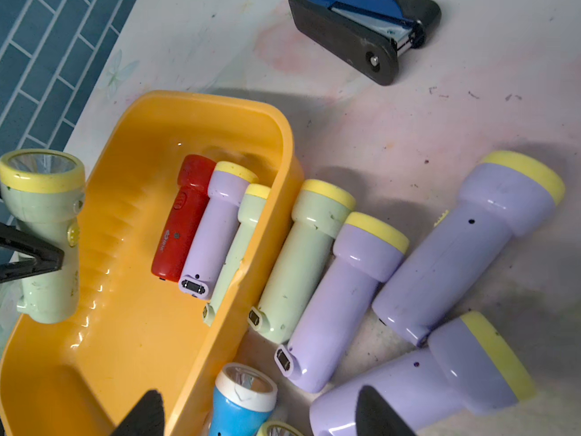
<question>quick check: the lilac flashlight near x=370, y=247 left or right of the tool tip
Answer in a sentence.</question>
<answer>Aligning the TCP with the lilac flashlight near x=370, y=247 requires a shift to the right.</answer>
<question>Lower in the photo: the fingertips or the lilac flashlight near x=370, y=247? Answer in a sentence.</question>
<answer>The fingertips are lower in the photo.</answer>
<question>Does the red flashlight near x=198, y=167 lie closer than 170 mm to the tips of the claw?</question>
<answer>no</answer>
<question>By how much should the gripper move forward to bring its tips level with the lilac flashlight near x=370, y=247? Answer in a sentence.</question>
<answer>Projected onto the approach axis, the distance from the fingertips to the lilac flashlight near x=370, y=247 comes to 113 mm.</answer>
